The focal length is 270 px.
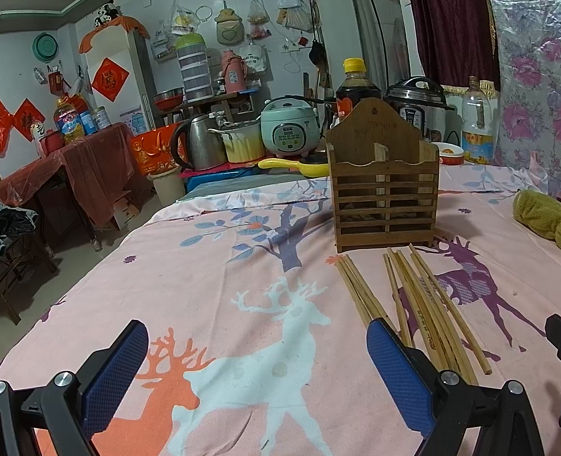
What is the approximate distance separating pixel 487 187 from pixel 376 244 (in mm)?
413

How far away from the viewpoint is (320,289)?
0.28 metres

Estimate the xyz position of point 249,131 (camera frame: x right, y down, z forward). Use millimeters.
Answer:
(-113, -363, 966)

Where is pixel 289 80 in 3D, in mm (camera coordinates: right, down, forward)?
(99, -1340, 2190)

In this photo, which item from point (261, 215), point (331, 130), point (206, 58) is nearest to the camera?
point (331, 130)

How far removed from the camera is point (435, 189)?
0.31 meters

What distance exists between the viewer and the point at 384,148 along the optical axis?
1.015ft

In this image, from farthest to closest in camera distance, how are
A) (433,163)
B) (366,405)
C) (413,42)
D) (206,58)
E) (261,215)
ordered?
(206,58), (413,42), (261,215), (433,163), (366,405)

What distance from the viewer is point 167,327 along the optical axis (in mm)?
251

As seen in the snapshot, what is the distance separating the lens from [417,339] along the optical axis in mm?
202

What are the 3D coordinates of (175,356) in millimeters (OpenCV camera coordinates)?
(-95, 117, 213)

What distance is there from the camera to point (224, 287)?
1.007ft

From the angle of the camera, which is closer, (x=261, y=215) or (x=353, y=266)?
(x=353, y=266)

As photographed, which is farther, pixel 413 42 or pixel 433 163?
pixel 413 42

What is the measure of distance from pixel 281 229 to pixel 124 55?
2.40 metres

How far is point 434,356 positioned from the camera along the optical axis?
0.582ft

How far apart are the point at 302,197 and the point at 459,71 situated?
855 mm

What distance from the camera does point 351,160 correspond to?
1.207ft

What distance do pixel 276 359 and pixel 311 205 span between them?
1.149 feet

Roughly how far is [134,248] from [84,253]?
1626 mm

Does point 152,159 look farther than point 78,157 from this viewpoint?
Yes

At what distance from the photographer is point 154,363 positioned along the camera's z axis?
20.5cm

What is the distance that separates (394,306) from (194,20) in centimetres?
270.2
